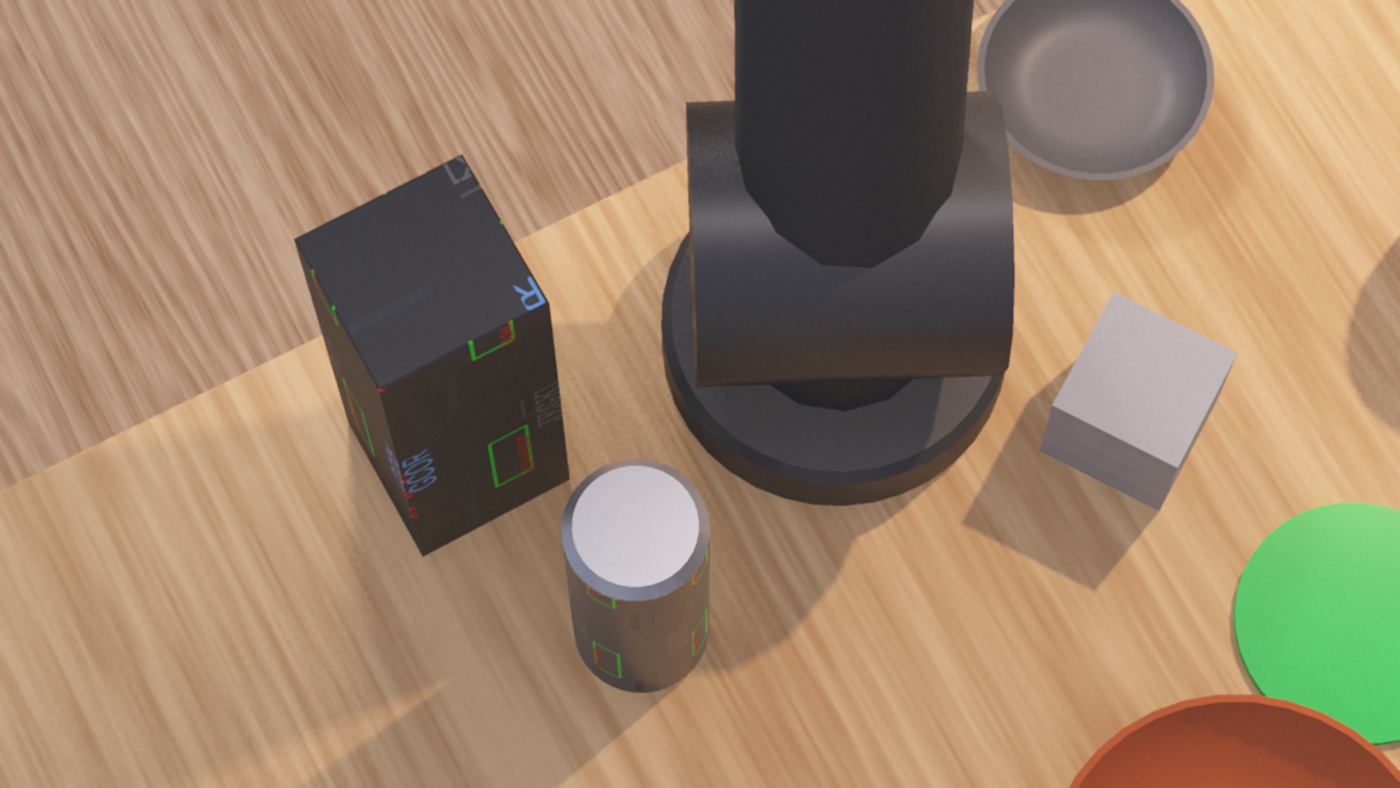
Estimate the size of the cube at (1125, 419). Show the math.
Physical size ~ 7.2 cm
Endpoints: (1096, 478), (1175, 322)
Apparent size = sqrt((1175 - 1096)**2 + (478 - 322)**2) = 175 px
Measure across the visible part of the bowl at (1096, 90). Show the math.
Physical size ~ 9.5 cm
Endpoints: (980, 90), (1212, 90)
Apparent size = 1212 - 980 = 232 px
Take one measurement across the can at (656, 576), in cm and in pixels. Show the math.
Physical size ~ 5.2 cm
Endpoints: (566, 576), (709, 576)
Apparent size = 709 - 566 = 143 px
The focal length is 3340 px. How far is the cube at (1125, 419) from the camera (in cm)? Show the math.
Depth = focal length * physical size / apparent size = 3340 * 7.2 / 175 = 137.4 cm
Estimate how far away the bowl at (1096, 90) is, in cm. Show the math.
Depth = focal length * physical size / apparent size = 3340 * 9.5 / 232 = 136.8 cm
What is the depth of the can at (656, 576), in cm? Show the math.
Depth = focal length * physical size / apparent size = 3340 * 5.2 / 143 = 121.5 cm
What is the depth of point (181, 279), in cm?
210.3
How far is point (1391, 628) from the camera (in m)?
1.31
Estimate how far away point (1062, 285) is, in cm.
136.2
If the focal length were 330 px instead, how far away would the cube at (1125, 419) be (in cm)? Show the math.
Depth = focal length * physical size / apparent size = 330 * 7.2 / 175 = 13.6 cm
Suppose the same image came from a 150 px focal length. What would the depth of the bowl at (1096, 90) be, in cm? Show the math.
Depth = focal length * physical size / apparent size = 150 * 9.5 / 232 = 6.1 cm
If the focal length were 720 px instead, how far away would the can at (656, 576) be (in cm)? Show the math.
Depth = focal length * physical size / apparent size = 720 * 5.2 / 143 = 26.2 cm
